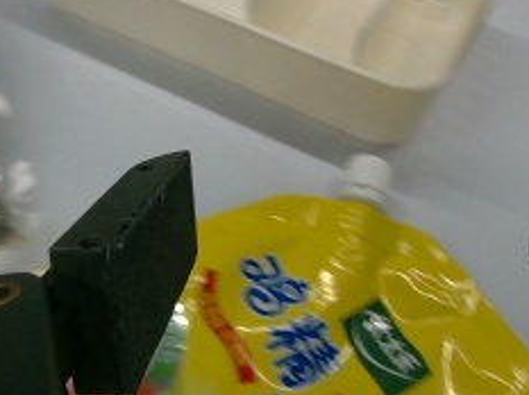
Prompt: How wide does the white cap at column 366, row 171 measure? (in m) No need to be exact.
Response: The white cap at column 366, row 171 is approximately 0.02 metres in width.

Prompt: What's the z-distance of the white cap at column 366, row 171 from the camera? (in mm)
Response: In this image, the depth of the white cap at column 366, row 171 is roughly 198 millimetres.

